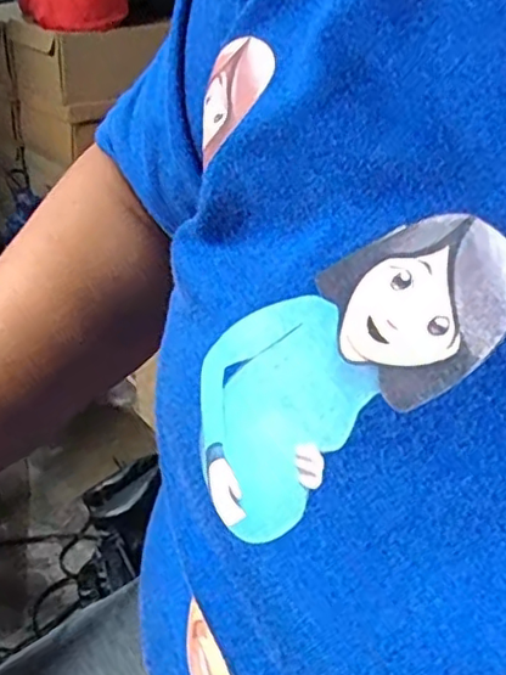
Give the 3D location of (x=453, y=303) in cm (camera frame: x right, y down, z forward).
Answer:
(4.4, -0.8, 16.1)

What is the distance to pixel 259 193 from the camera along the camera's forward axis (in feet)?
0.635

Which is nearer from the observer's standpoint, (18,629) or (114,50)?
(18,629)

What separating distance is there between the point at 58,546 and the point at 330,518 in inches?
31.94

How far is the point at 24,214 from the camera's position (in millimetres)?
1031

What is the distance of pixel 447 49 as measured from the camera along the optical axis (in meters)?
0.172

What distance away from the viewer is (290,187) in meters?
0.191

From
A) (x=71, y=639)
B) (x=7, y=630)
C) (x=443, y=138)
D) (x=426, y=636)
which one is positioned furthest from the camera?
(x=7, y=630)

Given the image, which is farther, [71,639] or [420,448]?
[71,639]

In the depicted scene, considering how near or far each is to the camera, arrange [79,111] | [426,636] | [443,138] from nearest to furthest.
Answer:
[426,636] < [443,138] < [79,111]

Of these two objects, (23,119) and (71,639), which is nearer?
(71,639)

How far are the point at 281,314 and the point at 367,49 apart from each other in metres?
0.070

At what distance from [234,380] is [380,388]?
0.038 metres

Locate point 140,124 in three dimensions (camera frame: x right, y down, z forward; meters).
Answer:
(-0.050, -0.094, 0.309)

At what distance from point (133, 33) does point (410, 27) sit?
3.280 ft

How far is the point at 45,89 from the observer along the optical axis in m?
1.021

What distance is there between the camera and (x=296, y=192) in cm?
19.0

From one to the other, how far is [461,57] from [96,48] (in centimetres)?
97.6

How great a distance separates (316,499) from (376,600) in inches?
0.92

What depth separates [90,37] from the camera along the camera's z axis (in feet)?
3.341

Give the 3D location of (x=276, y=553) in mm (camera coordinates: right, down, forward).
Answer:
(5, 47, 158)

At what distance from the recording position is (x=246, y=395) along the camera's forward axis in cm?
17.4

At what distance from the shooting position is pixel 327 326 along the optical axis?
170mm
